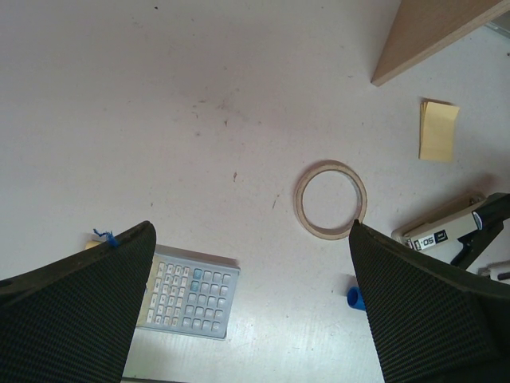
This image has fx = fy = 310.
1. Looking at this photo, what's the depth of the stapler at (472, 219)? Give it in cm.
37.2cm
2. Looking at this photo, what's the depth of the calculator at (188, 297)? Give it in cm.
33.5cm
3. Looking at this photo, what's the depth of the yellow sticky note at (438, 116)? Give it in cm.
41.6cm
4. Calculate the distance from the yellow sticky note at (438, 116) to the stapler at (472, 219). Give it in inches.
5.6in
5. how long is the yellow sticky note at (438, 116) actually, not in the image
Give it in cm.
7.6cm
